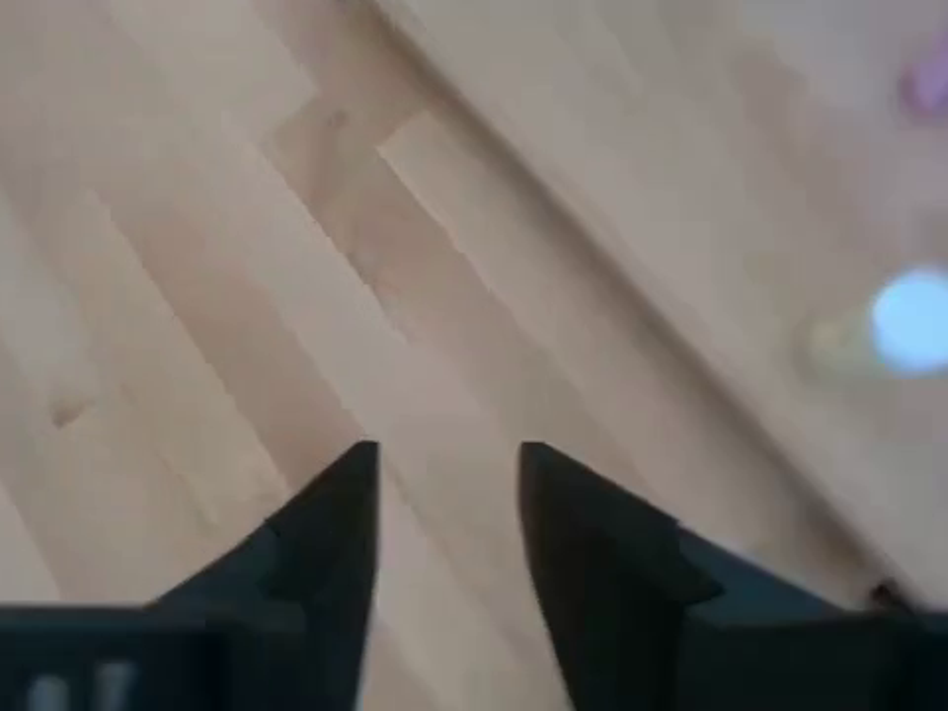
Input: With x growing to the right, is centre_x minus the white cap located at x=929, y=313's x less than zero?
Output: yes
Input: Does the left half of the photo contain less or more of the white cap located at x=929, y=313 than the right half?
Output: less
